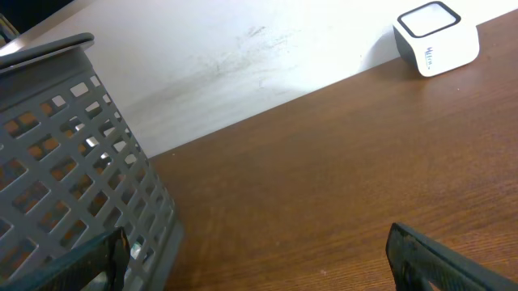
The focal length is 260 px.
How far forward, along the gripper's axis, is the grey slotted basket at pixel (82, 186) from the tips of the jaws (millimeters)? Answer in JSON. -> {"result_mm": 153}
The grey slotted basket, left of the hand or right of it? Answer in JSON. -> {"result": "left"}
